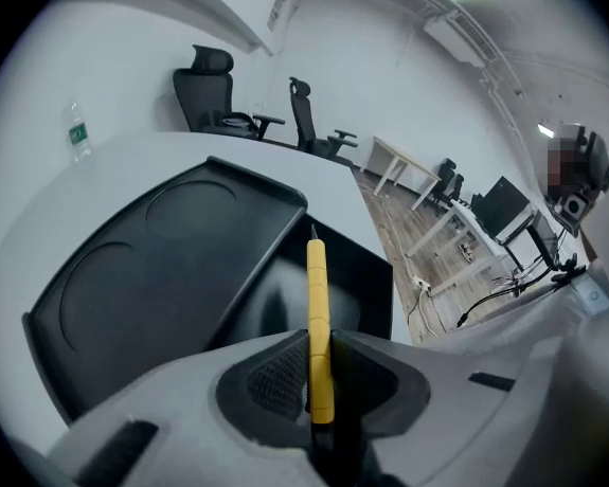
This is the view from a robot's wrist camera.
1. Need depth of the black box near (350,291) from the camera.
(1) 9.9 cm
(2) 19.6 cm
(3) 39.0 cm
2
2. So how far away from us is the spot at (194,190) in this picture?
(1) 14.5 cm
(2) 9.5 cm
1
3. I need to know which of the spot at (441,280) and the spot at (323,178) is farther from the camera.
(1) the spot at (323,178)
(2) the spot at (441,280)
2
4. Does the camera see the spot at (336,166) at a greater distance than the spot at (445,172)?
(1) Yes
(2) No
2
5. From where the camera sits, does the spot at (399,293) lie nearer than the spot at (340,209)?
(1) No
(2) Yes
1
